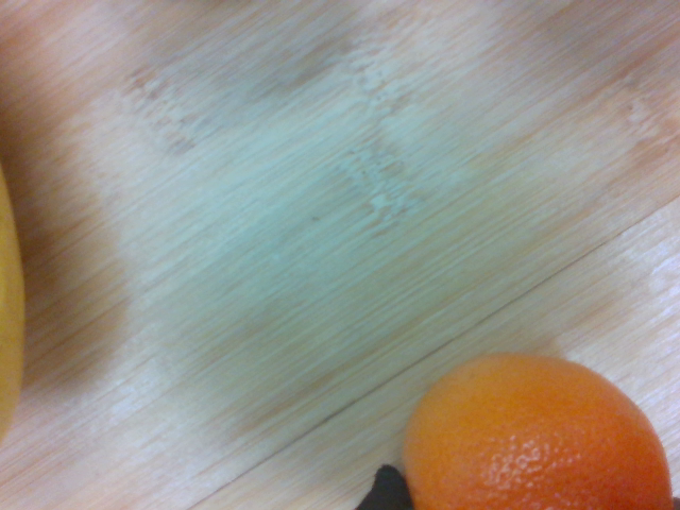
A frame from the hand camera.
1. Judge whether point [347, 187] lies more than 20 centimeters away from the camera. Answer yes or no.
No.
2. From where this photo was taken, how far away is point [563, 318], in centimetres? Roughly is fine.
Approx. 13 centimeters.
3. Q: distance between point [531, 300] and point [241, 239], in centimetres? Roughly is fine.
Approx. 6 centimeters.
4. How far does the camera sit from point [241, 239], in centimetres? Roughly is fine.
Approx. 13 centimeters.
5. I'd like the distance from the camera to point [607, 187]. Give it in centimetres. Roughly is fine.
Approx. 13 centimeters.
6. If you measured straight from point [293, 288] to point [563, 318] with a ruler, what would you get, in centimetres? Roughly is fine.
Approx. 6 centimeters.
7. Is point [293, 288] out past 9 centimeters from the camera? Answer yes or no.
Yes.
